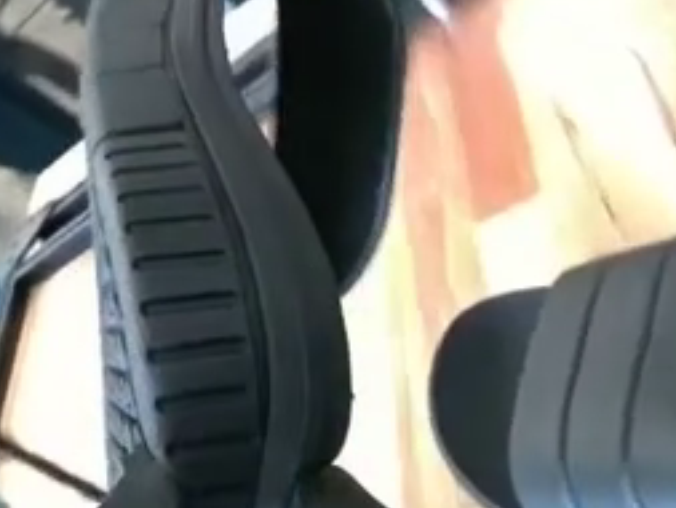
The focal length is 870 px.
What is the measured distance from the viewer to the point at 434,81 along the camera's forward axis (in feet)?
1.769

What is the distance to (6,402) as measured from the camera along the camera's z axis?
665 millimetres

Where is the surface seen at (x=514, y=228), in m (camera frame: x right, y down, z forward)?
(0.078, -0.010, 0.426)

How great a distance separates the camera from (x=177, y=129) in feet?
0.403

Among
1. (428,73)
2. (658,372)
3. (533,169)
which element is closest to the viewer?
(658,372)

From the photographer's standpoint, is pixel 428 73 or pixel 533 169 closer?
pixel 533 169

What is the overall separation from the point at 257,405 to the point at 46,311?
65.4 centimetres

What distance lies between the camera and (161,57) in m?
0.130

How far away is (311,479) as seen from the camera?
0.318 ft

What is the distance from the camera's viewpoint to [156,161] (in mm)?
119

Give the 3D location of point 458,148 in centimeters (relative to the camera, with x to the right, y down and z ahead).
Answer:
(6.0, -5.4, 48.7)

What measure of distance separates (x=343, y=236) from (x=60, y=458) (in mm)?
458

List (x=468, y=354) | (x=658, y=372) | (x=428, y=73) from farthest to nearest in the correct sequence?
(x=428, y=73) → (x=468, y=354) → (x=658, y=372)

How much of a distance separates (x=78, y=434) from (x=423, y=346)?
270mm

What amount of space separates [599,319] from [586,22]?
0.773 feet

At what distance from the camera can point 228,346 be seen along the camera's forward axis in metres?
0.106

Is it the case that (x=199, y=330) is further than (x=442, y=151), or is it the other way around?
(x=442, y=151)

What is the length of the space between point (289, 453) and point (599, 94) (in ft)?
1.229

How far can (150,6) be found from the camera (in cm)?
13.6

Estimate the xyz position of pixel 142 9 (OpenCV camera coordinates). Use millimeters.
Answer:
(-31, -38, 136)

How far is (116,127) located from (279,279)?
34 mm

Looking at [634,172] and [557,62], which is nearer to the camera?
[634,172]

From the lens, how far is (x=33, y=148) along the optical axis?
277.3 centimetres
